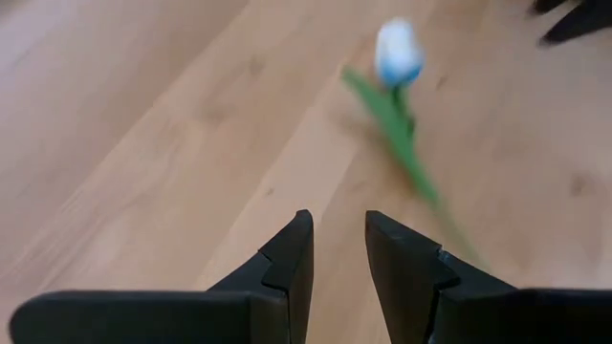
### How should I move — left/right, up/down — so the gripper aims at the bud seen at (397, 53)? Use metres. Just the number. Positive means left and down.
-0.054, -0.062

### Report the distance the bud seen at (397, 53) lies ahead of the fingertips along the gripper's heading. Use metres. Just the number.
0.144

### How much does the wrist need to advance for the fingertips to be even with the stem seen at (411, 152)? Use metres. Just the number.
0.127

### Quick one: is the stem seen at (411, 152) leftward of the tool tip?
no

